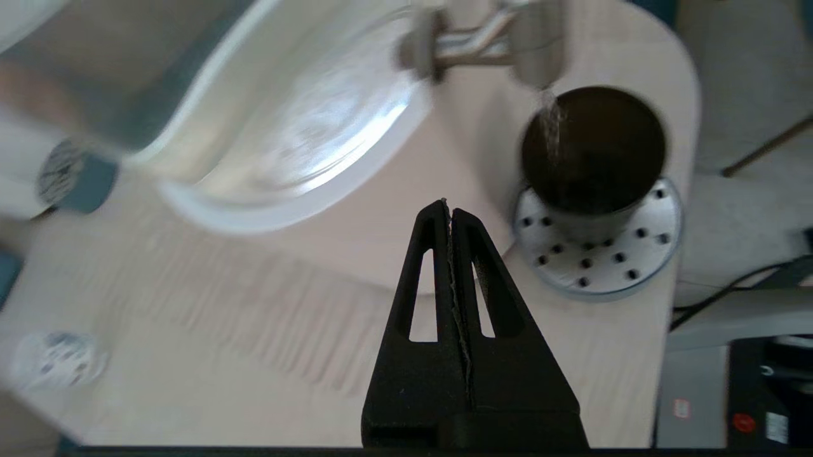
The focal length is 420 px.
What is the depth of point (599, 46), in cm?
41.8
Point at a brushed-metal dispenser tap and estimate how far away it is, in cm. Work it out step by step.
Position in the image: (517, 40)
Opposite edges: (400, 44), (563, 44)
Apparent span = 563 - 400 = 163 px
Physical span: about 6.6 cm
Distance from the camera = focal length * physical span / apparent span = 420 * 6.6 / 163 = 17.0 cm
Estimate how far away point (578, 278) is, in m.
0.313
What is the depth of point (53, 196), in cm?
68.8
